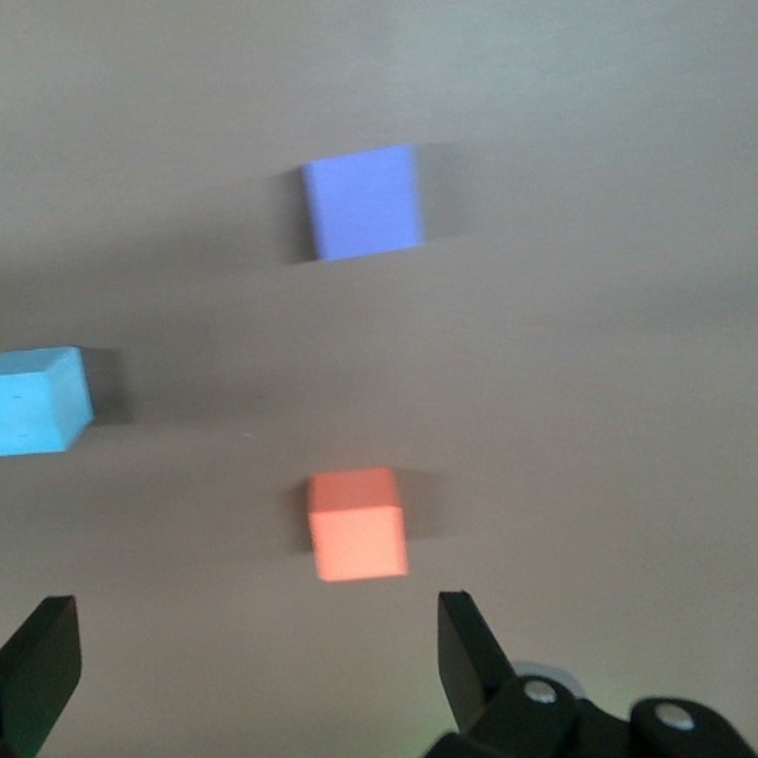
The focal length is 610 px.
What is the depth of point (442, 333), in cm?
45.0
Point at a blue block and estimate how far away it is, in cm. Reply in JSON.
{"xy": [27, 398], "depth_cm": 41.8}
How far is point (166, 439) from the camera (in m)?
0.494
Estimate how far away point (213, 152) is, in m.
0.412
